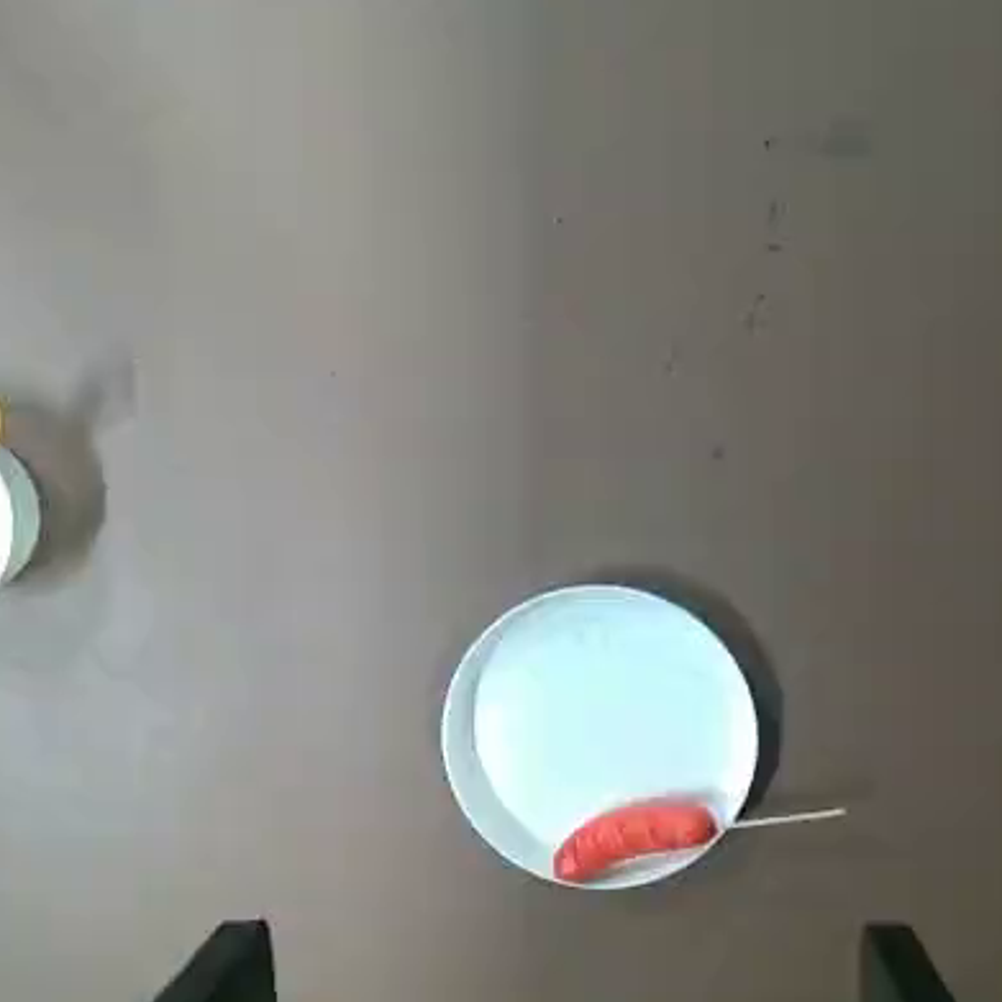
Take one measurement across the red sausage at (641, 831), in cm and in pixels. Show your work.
Real span ≈ 9.4 cm
Opposite edges: (555, 858), (707, 811)
Span in the image = √((707 - 555)² + (858 - 811)²) = 159 px
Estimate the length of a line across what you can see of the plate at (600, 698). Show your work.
Real span ≈ 18.3 cm
Opposite edges: (446, 773), (744, 677)
Span in the image = √((744 - 446)² + (773 - 677)²) = 313 px
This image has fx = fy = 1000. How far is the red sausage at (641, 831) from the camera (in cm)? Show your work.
Depth = focal length × real span / span in the image = 1000 × 9.4 / 159 = 59.1 cm
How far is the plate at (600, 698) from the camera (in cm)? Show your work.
Depth = focal length × real span / span in the image = 1000 × 18.3 / 313 = 58.5 cm
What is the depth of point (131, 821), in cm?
61.6
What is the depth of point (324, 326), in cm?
56.6
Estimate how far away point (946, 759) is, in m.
0.589
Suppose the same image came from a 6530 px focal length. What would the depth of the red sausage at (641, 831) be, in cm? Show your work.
Depth = focal length × real span / span in the image = 6530 × 9.4 / 159 = 386.1 cm
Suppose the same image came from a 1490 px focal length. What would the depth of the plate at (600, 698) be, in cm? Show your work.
Depth = focal length × real span / span in the image = 1490 × 18.3 / 313 = 87.1 cm
